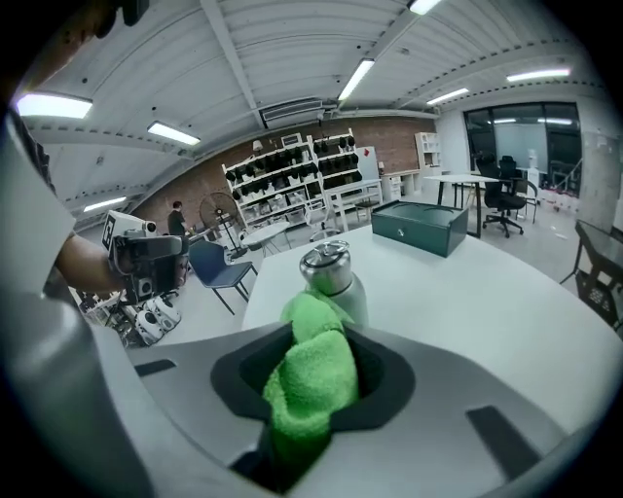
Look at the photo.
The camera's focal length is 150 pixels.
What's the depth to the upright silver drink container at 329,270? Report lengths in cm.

12.9 centimeters

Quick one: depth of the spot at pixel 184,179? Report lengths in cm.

307.3 centimeters

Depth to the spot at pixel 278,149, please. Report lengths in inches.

117.3 inches

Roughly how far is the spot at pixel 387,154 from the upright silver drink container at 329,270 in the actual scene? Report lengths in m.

5.021 meters

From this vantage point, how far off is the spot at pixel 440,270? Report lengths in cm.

23.7 centimeters

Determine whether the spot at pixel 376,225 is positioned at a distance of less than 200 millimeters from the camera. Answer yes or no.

no

